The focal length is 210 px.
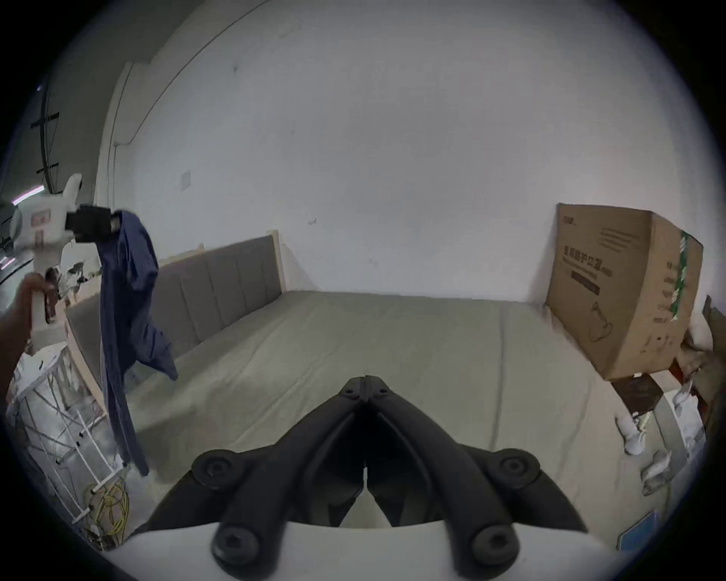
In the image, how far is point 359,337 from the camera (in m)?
0.738

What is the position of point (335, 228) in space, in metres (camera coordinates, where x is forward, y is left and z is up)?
(1.086, 0.143, 0.327)

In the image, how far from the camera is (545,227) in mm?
734

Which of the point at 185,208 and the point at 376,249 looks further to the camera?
the point at 185,208

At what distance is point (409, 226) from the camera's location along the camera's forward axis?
0.964m

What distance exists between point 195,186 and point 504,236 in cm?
218.9

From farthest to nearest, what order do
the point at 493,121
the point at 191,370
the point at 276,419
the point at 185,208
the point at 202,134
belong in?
1. the point at 185,208
2. the point at 202,134
3. the point at 493,121
4. the point at 191,370
5. the point at 276,419

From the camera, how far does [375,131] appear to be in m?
0.839

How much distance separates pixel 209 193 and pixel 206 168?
221 mm

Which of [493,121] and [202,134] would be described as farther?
[202,134]

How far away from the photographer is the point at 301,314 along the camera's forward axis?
0.941m

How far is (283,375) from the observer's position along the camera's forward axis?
1.833ft

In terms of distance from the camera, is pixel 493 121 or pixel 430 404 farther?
pixel 493 121

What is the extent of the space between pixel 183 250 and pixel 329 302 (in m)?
1.757

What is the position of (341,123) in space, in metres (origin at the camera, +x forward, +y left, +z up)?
(0.869, 0.109, 0.846)

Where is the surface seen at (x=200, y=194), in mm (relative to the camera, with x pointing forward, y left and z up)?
(1302, 1314, 784)

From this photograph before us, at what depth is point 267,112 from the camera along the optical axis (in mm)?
934

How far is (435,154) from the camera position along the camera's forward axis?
801 millimetres

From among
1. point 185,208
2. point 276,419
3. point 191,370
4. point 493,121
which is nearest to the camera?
point 276,419

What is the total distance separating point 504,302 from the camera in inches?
35.20

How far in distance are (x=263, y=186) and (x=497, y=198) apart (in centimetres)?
127.7

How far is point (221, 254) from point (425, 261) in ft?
3.156

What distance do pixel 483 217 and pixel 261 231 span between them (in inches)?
49.39
